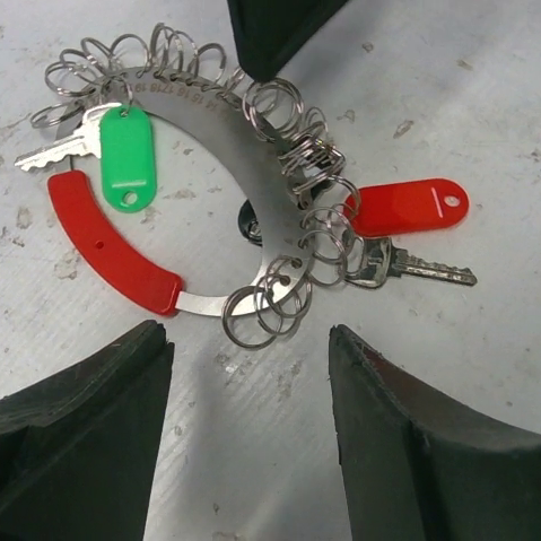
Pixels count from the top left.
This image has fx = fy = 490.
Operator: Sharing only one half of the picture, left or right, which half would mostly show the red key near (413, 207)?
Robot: right
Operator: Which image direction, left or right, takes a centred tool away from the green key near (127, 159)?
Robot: right
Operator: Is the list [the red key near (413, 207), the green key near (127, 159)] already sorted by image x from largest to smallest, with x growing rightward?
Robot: yes
